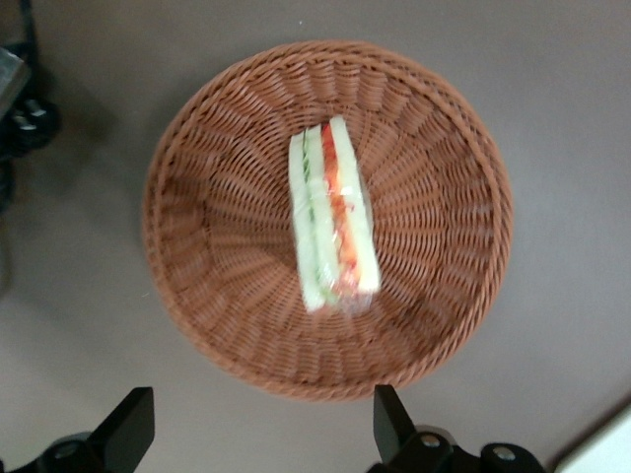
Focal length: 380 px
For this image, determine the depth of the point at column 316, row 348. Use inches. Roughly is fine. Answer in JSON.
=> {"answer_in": 14}
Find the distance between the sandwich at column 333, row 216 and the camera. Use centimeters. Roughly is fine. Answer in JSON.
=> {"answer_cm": 26}
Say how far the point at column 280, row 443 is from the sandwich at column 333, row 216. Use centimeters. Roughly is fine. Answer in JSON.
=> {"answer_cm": 29}
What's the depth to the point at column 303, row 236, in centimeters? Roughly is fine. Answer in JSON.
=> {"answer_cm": 26}
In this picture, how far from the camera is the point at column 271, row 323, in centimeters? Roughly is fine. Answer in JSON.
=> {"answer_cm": 37}
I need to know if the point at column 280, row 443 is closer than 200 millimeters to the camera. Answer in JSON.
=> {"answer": false}
